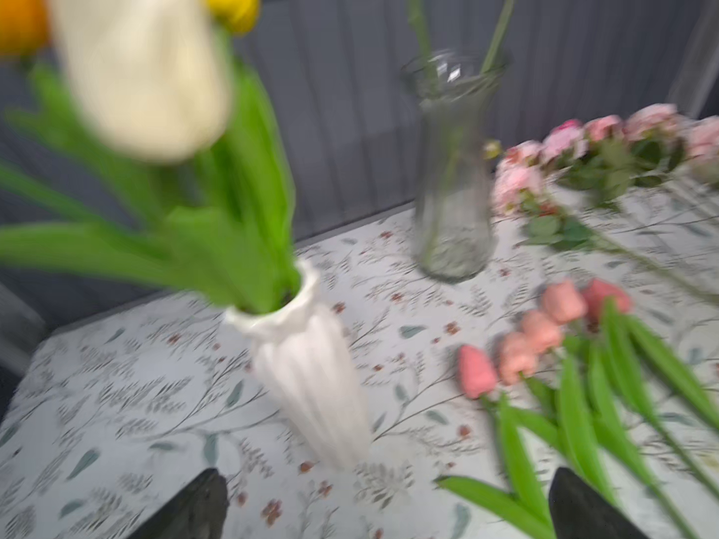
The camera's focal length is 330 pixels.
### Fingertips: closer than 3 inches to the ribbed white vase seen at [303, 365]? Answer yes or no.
No.

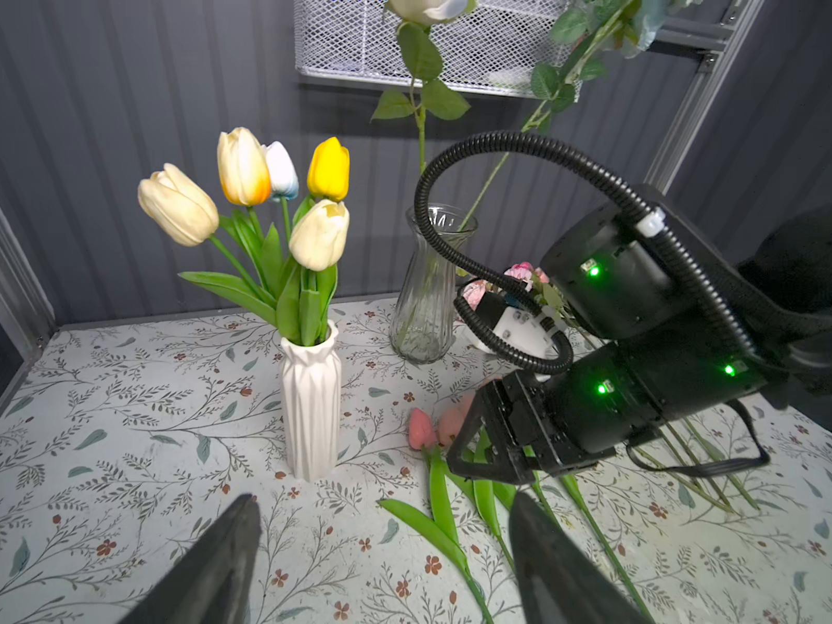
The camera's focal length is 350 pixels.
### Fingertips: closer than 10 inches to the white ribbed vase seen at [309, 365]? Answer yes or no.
Yes.

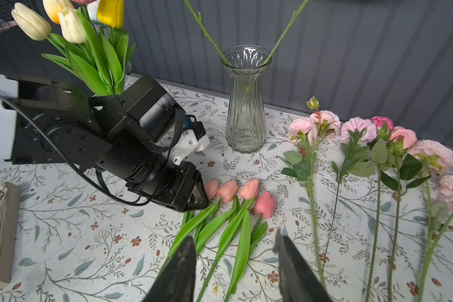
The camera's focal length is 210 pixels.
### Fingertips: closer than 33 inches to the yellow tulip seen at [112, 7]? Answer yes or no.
Yes.

